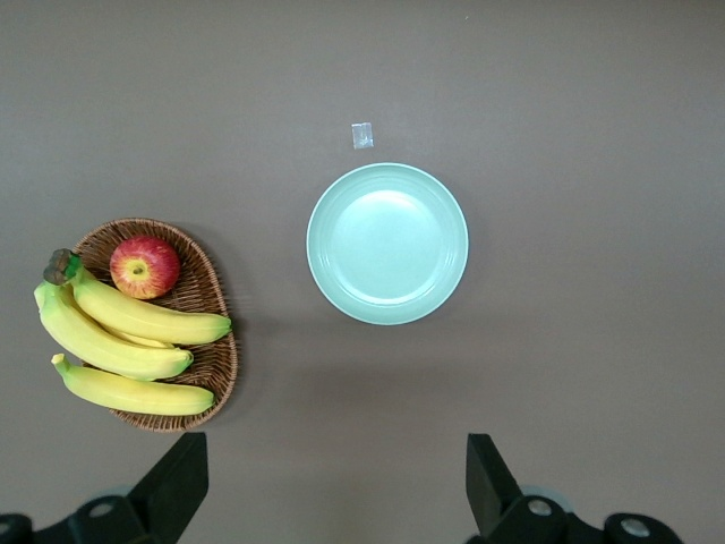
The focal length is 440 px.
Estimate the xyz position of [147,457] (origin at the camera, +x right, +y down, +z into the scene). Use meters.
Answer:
(-0.306, 0.253, 0.611)

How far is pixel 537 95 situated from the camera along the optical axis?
0.53 meters

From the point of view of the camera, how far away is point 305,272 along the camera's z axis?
0.57 metres

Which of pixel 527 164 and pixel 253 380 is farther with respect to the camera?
pixel 253 380

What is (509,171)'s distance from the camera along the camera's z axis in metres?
0.54

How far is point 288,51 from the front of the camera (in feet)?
1.75

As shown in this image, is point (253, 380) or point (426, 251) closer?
point (426, 251)

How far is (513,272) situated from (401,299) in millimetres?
147

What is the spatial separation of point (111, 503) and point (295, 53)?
54.1 cm

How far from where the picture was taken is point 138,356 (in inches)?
19.82

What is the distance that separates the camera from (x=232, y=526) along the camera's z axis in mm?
620

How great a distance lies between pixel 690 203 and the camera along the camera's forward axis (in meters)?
0.54

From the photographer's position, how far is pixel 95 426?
0.61m

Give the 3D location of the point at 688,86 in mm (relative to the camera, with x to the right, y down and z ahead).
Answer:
(387, -228, 523)

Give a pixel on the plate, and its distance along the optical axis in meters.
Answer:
[387, 243], 0.555 meters

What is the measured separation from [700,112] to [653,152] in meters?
0.07

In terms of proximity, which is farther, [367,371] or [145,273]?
[367,371]

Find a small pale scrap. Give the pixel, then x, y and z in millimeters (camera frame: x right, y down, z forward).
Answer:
(360,135), at (-7, -176, 545)

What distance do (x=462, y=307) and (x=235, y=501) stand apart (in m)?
0.42
